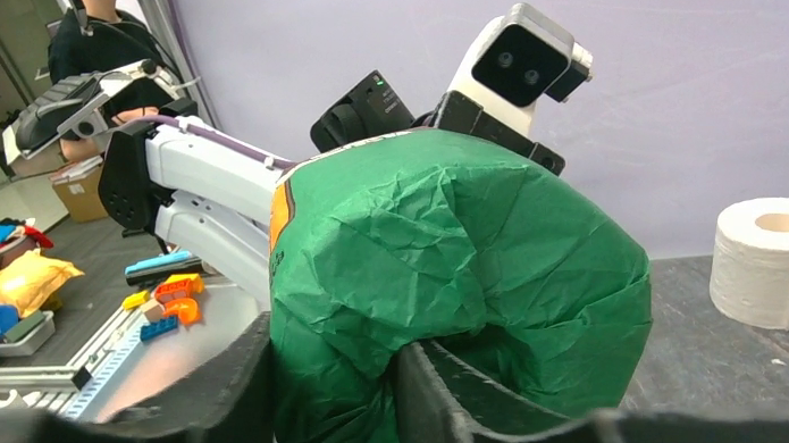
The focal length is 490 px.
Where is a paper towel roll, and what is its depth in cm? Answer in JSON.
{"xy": [769, 244], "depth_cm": 47.2}
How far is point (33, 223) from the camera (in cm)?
375.2
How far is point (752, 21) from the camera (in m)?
0.539
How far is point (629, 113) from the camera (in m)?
0.623
